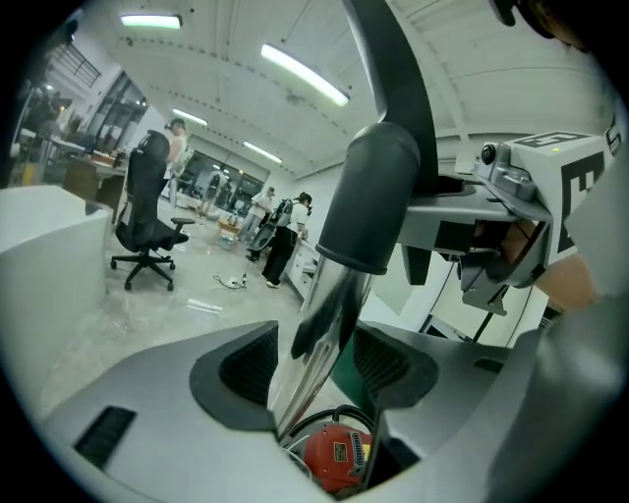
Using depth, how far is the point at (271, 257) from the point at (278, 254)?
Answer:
About 0.12 m.
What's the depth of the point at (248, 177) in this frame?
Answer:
About 4.29 m.
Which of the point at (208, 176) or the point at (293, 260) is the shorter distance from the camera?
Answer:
The point at (293, 260).
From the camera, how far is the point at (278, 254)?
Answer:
About 2.12 m.
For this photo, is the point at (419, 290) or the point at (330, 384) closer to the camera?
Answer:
The point at (330, 384).
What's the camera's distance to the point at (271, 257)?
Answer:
About 2.15 m.
